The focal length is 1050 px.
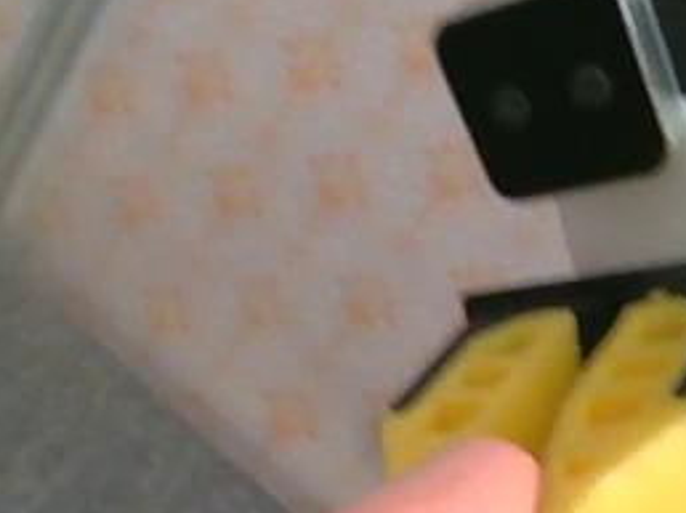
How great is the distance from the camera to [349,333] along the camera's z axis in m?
0.84

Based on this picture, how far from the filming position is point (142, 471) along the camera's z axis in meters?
0.76

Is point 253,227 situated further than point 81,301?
No

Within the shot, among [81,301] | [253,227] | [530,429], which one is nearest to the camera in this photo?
[530,429]

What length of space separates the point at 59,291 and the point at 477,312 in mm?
759

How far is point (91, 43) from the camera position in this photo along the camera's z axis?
904 mm

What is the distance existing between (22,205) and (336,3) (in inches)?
13.70

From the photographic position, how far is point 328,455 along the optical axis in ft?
2.81

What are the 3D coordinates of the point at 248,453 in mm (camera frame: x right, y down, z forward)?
(-77, 165, 875)

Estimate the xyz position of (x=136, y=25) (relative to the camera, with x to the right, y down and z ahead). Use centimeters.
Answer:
(-16.5, -18.7, 88.3)

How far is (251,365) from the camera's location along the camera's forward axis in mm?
878

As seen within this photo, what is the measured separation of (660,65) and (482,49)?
34 millimetres

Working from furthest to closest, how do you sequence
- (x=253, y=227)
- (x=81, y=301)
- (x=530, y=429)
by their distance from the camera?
(x=81, y=301) → (x=253, y=227) → (x=530, y=429)

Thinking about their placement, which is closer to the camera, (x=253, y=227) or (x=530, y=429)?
(x=530, y=429)

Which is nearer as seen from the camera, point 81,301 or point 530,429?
point 530,429

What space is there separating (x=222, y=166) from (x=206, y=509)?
27.7 cm

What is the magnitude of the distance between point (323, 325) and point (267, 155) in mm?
142

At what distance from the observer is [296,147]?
2.744 ft

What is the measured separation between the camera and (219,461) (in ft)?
2.70

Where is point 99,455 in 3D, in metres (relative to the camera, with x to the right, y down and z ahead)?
(-0.172, 0.143, 0.753)

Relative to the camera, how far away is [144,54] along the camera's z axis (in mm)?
884

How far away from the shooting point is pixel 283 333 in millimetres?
862
